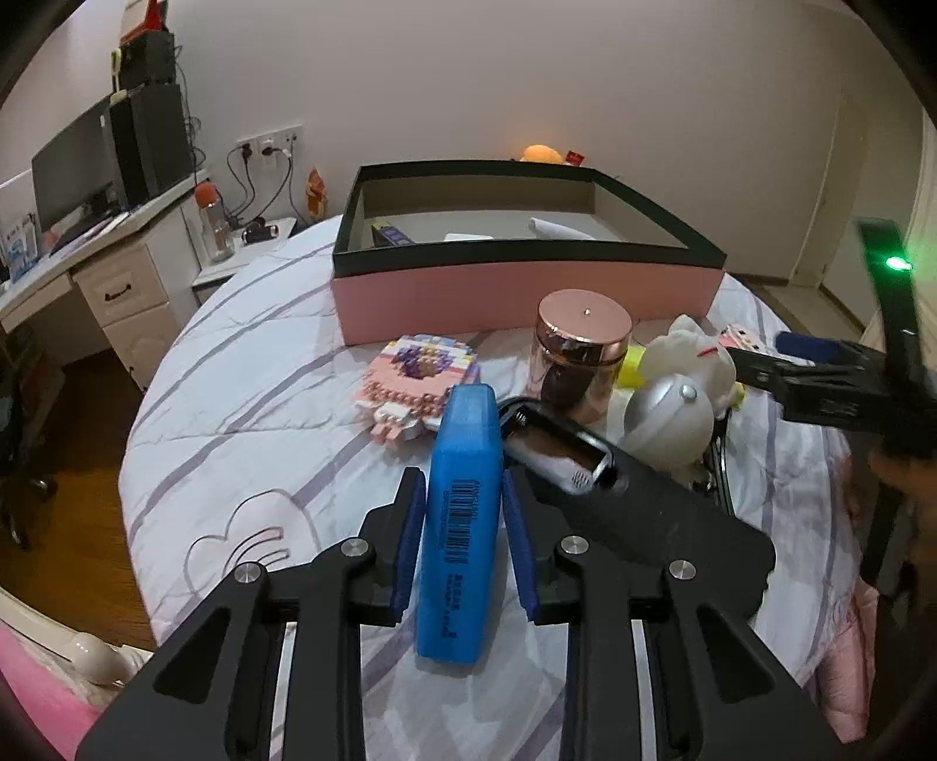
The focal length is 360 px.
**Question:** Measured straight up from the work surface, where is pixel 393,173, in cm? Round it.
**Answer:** 5

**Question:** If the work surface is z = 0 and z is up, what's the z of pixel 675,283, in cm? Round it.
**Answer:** 3

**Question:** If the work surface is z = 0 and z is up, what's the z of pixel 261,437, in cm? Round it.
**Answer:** 0

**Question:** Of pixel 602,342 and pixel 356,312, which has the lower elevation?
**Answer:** pixel 356,312

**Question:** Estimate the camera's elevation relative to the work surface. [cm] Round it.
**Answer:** 13

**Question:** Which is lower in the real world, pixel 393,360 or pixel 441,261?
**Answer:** pixel 393,360

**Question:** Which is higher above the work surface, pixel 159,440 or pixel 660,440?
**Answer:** pixel 660,440

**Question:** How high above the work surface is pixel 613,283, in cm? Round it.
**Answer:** 3

